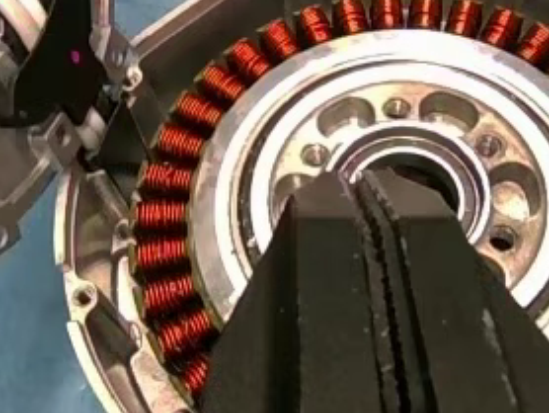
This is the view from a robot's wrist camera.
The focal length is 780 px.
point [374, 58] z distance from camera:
12 centimetres
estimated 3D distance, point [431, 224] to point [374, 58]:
4 centimetres
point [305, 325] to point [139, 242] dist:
5 centimetres
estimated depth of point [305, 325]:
7 centimetres
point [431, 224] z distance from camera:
8 centimetres
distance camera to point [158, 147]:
12 centimetres
